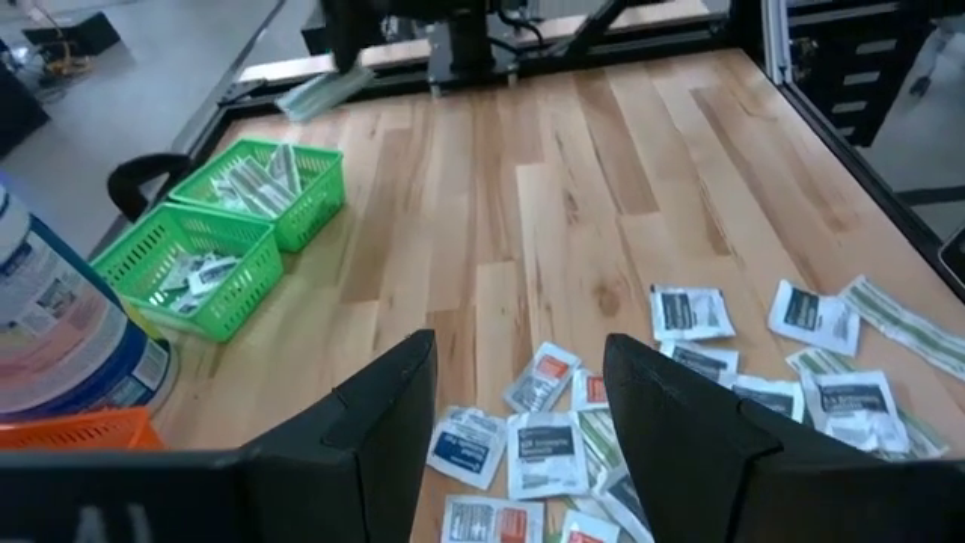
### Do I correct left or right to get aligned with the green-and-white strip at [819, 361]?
Right!

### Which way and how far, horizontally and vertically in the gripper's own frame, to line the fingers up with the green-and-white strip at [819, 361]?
222 mm to the right and 116 mm down.

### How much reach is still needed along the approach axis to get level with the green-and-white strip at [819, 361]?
Roughly 200 mm.

